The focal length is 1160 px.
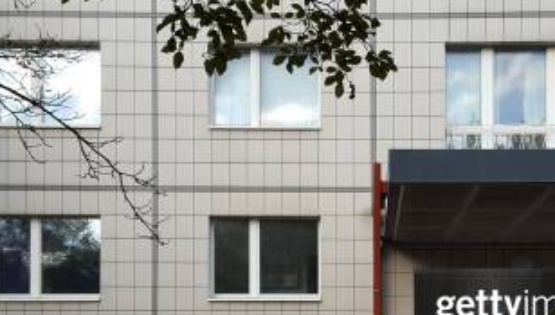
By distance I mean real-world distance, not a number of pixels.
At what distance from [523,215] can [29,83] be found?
8.24 metres

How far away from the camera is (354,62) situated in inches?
361

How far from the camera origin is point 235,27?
29.3 ft

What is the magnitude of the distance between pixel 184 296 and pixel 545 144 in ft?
19.4

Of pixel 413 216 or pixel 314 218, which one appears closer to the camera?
pixel 413 216

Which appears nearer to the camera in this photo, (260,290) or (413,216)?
(413,216)

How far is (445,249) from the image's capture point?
682 inches

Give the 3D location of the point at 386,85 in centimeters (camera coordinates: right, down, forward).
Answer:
(165, -109, 1761)

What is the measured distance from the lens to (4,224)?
17.9 meters

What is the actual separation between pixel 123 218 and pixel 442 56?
17.7 feet

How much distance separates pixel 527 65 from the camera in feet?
58.4

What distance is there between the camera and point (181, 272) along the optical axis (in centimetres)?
1744

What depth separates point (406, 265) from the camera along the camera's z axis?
1742cm

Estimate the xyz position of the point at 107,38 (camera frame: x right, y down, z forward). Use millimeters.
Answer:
(-2587, -1804, 17914)

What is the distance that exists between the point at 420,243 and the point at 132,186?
4.40 m

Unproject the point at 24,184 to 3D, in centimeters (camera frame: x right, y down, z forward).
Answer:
(-382, 41, 1768)

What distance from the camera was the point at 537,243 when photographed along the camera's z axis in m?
17.2

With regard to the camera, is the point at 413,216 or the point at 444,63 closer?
the point at 413,216

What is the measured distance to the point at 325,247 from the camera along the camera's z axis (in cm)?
1735

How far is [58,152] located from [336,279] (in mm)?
4618

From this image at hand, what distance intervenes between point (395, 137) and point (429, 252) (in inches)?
71.3
